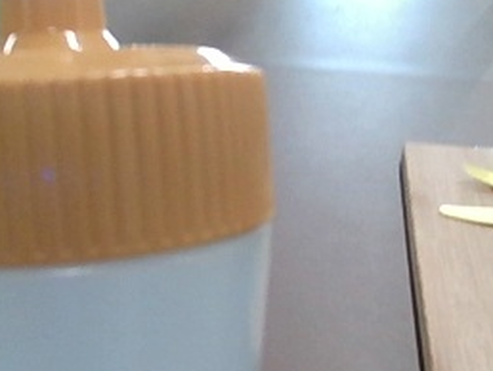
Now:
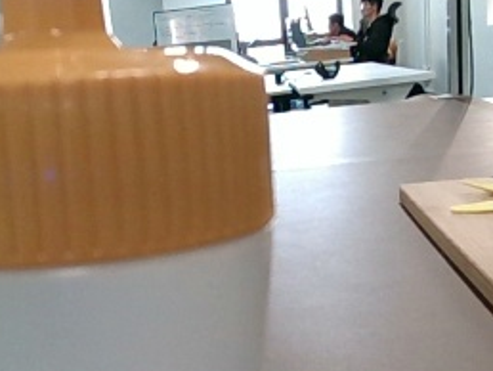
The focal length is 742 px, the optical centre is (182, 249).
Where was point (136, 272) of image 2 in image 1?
moved
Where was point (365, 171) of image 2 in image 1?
[385, 92]
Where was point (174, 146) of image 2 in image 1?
moved
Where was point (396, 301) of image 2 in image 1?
[334, 348]
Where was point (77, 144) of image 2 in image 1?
moved
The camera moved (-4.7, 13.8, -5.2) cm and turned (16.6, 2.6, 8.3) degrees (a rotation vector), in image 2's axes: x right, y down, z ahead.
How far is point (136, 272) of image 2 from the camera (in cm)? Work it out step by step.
Match in image 1: it moved, so can't triangulate
Estimated depth ≈ 7.0 cm
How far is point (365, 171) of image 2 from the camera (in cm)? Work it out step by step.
Match in image 1: (385, 92)
Lens distortion: small
Corrected for the turn = (385, 92) rotated by (-16.6, -2.6, -8.3) degrees = (336, 285)
Disparity in y = 285 - 171 = 114 px
Pixels from centre = 285 - 249 = 36 px
Depth = (focal length * move down - pixels from centre * move ahead) / disparity = (742 * 13.8 - 36 * (-5.2)) / 114 = (10239.6 - (-187.2)) / 114 = 10426.8 / 114 = 91.5 cm
